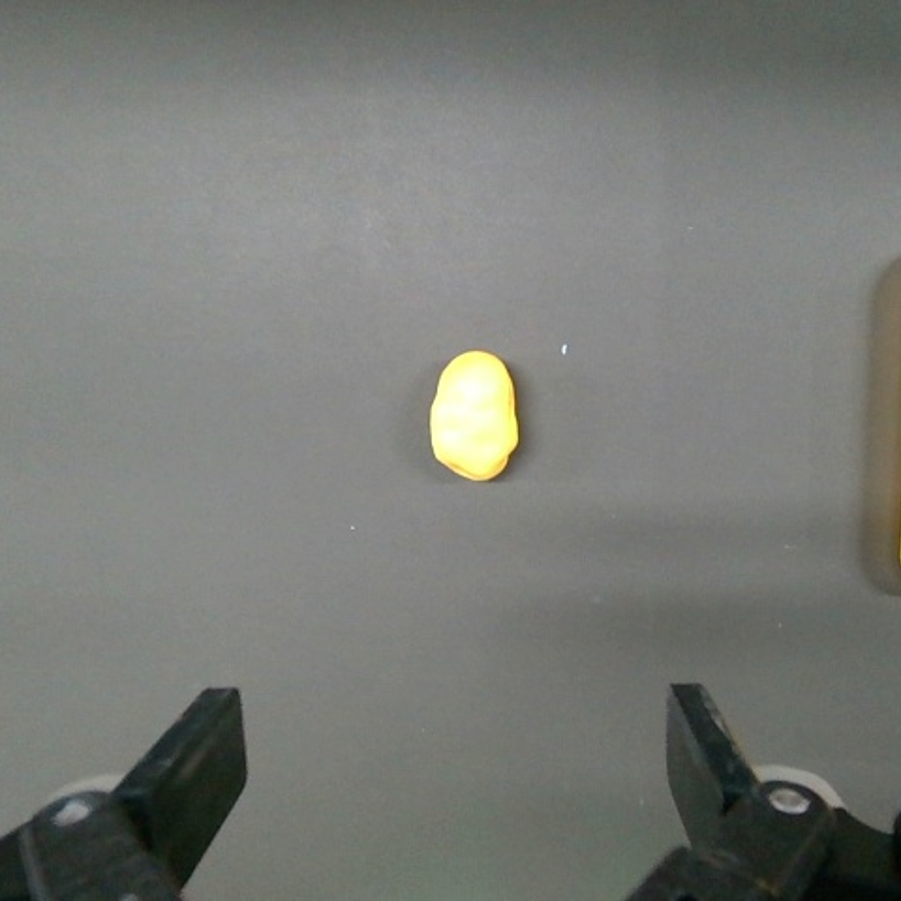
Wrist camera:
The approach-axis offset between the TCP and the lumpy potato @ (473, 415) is 35.4 cm.
